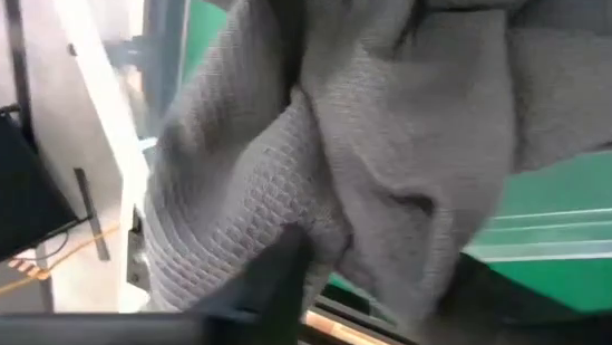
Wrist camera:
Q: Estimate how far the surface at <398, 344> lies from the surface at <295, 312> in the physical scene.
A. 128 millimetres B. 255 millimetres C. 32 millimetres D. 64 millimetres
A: B
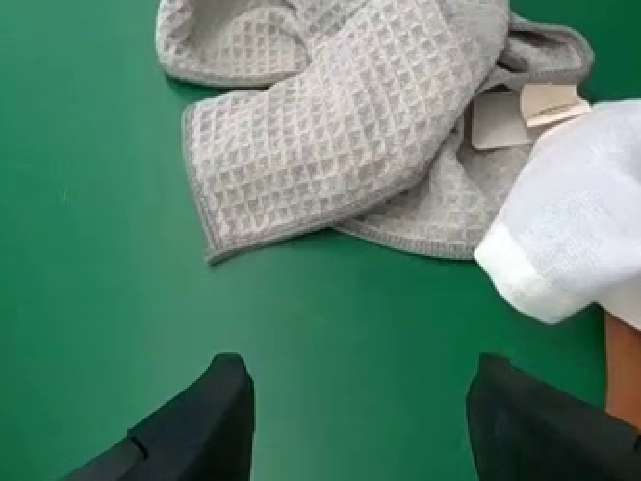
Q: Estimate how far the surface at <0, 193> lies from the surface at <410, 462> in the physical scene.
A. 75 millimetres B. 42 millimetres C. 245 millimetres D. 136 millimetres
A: C
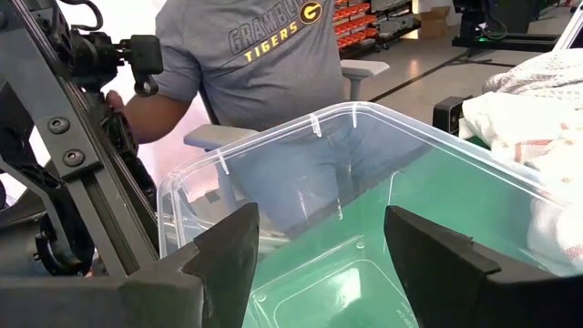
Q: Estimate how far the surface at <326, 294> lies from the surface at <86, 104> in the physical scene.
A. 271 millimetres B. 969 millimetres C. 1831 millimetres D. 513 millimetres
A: A
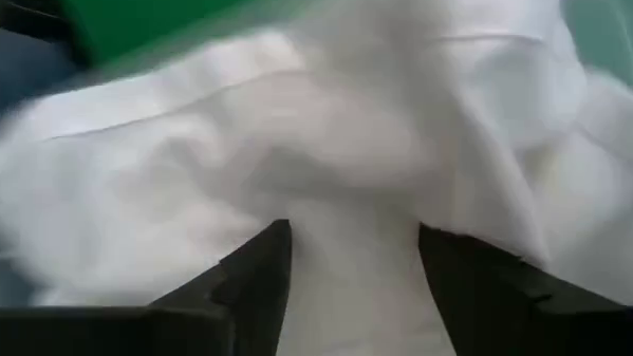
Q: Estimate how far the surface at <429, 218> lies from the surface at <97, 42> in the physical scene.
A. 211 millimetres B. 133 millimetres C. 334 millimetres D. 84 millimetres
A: C
